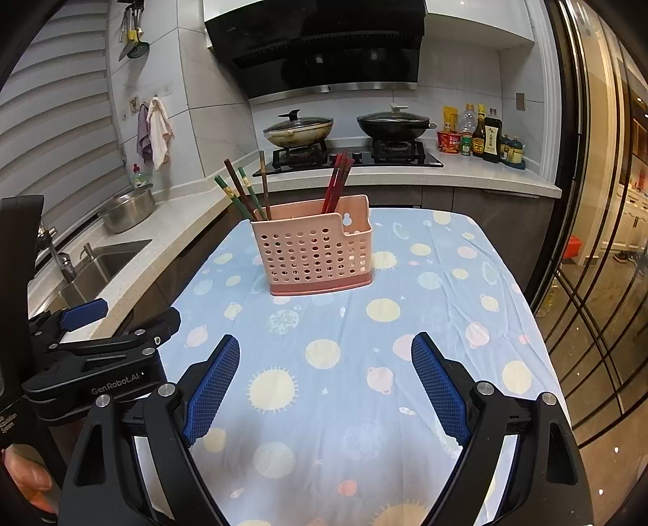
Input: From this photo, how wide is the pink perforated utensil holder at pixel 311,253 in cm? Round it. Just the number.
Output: 17
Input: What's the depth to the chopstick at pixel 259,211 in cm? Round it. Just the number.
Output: 38
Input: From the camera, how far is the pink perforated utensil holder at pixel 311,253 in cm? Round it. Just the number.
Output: 37
